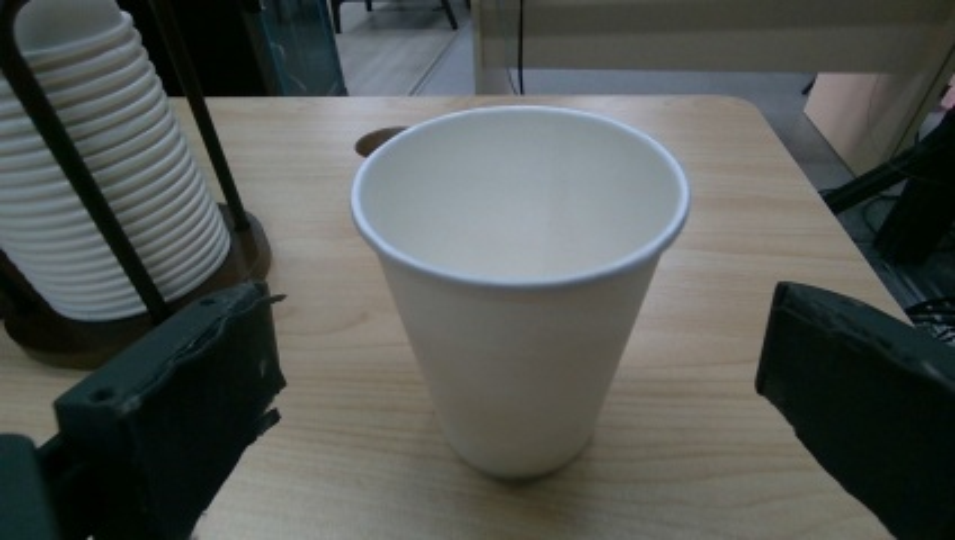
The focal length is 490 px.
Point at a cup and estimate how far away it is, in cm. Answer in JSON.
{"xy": [519, 280], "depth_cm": 8.3}
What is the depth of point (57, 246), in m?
0.172
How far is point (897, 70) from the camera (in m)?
1.257
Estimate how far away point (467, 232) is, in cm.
15.3
